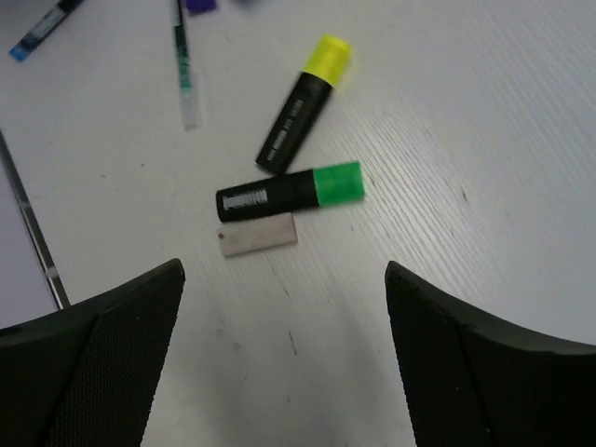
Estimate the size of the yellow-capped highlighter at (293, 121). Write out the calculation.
Actual size ~ 10.6 cm
Endpoints: (265, 169), (341, 40)
Apparent size = sqrt((341 - 265)**2 + (169 - 40)**2) = 150 px
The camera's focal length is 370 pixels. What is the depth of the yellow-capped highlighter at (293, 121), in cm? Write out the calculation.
Distance = focal length * actual size / apparent size = 370 * 10.6 / 150 = 26.1 cm
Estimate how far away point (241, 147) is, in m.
0.275
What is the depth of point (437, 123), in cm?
25.4
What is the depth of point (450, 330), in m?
0.087
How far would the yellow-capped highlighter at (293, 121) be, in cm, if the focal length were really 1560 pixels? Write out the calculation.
Distance = focal length * actual size / apparent size = 1560 * 10.6 / 150 = 110.2 cm
